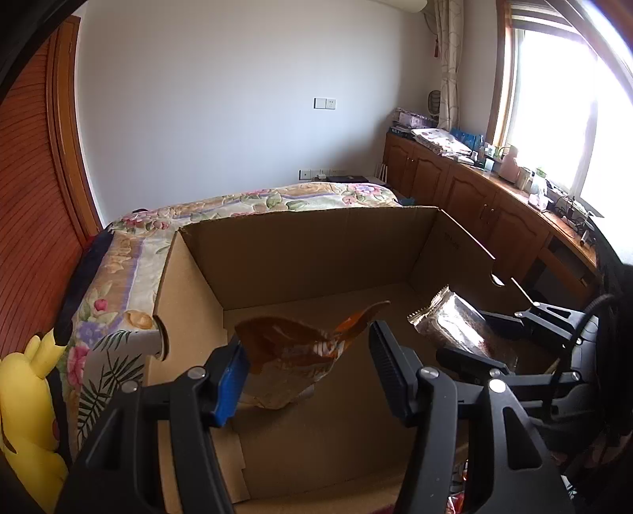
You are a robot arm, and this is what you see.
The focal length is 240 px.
Locate the floral bedspread with one point.
=> (131, 261)
Find the open cardboard box and give the pixel.
=> (316, 253)
Find the orange-brown snack packet. Give the pixel, then the depth in millimeters.
=> (292, 351), 98 mm
